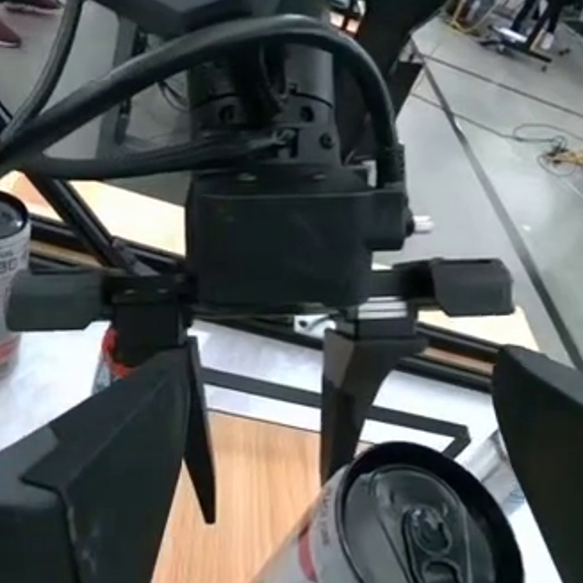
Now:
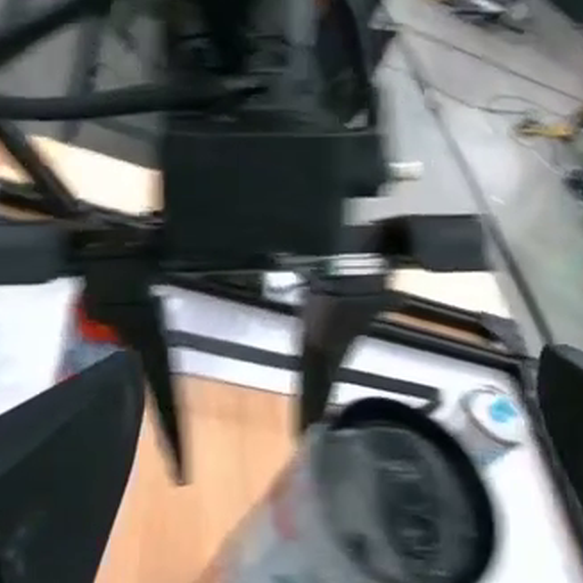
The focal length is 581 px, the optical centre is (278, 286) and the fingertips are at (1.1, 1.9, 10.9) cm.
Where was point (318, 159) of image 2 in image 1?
[338, 217]
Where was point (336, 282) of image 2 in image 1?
[361, 325]
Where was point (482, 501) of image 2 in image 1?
[510, 547]
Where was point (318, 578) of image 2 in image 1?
out of view
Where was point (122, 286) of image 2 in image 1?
[155, 330]
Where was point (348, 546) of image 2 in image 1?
out of view
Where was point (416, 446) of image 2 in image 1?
[439, 490]
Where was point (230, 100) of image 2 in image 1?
[255, 157]
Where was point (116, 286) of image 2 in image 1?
[149, 330]
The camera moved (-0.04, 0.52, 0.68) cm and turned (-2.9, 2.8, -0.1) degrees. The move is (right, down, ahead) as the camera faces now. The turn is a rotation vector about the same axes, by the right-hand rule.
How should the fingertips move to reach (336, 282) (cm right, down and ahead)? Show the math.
Same point in image 1: (361, 325)
Lens distortion: small
With the camera's turn undone = (361, 325) rotated by (2.9, -2.8, 0.1) degrees = (332, 296)
Shift in y = 296 - 282 = 14 px
Pixels from centre = 296 - 286 = 10 px
Depth = (focal length * move down - pixels from centre * move ahead) / shift = (581 * 0.52 - 10 * 0.68) / 14 = (302.12 - 6.8) / 14 = 295.32 / 14 = 21.1 cm
Right of the camera = (x - centre x) * depth / focal length = (336 - 278) * 21.1 / 581 = 2.1 cm
Down from the camera = (y - centre y) * depth / focal length = (282 - 286) * 21.1 / 581 = -0.1 cm
Offset = (right, down, depth) - fingertips = (2.1, -0.1, 21.1) - (1.1, 1.9, 10.9) = (1.0, -2.0, 10.2) cm
Is that point where the fingertips would close? no
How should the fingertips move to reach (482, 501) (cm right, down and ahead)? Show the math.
Same point in image 1: (510, 547)
Lens distortion: small
With the camera's turn undone = (510, 547) rotated by (2.9, -2.8, 0.1) degrees = (473, 509)
Shift in x = 473 - 482 = -9 px, too small to triangulate
Depth by eye ~ 15.1 cm
Right of the camera = (x - centre x) * depth / focal length = (482 - 278) * 15.1 / 581 = 5.3 cm
Down from the camera = (y - centre y) * depth / focal length = (501 - 286) * 15.1 / 581 = 5.6 cm
Offset = (right, down, depth) - fingertips = (5.3, 5.6, 15.1) - (1.1, 1.9, 10.9) = (4.2, 3.7, 4.2) cm
Is that point where the fingertips would close? no
